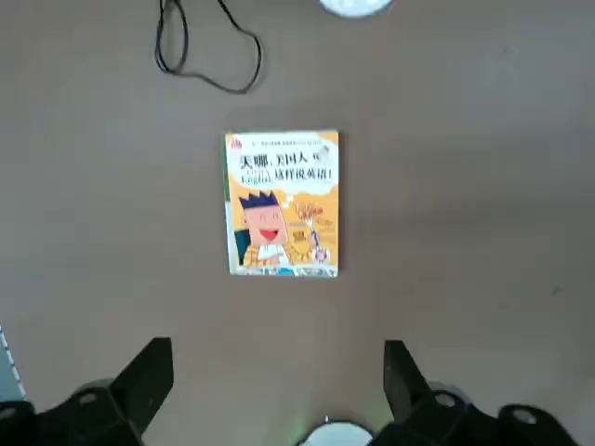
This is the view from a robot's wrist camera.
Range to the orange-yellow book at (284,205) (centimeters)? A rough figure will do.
That's 59 cm.

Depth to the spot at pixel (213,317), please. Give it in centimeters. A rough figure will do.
The depth is 69 cm.

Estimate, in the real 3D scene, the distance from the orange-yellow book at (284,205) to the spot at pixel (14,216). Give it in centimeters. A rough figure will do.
It's about 52 cm.

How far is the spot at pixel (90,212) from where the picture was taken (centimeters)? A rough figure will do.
That's 66 cm.

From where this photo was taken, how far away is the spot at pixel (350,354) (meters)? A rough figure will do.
The spot at pixel (350,354) sits about 0.68 m away.

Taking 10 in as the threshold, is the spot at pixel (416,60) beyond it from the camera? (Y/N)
Y

